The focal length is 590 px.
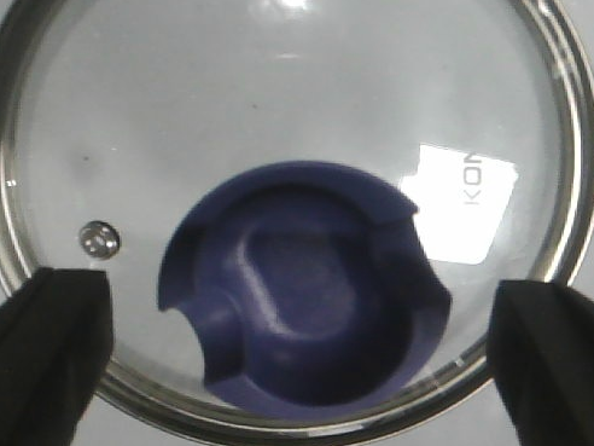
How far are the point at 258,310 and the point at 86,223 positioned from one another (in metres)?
0.075

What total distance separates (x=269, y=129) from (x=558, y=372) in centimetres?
10.7

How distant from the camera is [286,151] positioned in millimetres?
173

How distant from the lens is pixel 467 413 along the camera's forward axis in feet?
0.701

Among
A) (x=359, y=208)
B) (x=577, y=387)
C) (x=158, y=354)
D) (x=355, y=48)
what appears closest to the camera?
(x=577, y=387)

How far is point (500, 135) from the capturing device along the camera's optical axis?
0.174 m

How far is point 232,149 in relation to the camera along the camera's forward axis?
0.171m

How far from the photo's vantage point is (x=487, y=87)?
168 millimetres

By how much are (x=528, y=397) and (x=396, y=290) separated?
0.038 meters

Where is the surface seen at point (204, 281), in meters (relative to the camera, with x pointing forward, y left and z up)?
(0.124, 0.019, -0.012)

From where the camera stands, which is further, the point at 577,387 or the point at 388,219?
the point at 388,219

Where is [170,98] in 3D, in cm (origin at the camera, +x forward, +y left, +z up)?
(16.4, 3.5, 3.5)

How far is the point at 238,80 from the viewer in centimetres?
16.4

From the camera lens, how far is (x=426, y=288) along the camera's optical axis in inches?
4.89

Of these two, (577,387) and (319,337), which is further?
(319,337)

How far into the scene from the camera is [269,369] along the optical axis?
13.2cm

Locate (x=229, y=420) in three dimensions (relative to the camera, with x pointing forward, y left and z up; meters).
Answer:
(0.199, 0.022, -0.064)

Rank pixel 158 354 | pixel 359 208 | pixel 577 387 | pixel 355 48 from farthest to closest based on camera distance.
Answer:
pixel 158 354
pixel 355 48
pixel 359 208
pixel 577 387

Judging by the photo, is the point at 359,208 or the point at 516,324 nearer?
the point at 516,324

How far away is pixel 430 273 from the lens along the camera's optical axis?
12.4 cm

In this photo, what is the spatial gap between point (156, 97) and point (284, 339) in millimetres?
77

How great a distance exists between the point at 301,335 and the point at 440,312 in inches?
1.20

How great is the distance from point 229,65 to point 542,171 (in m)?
0.098
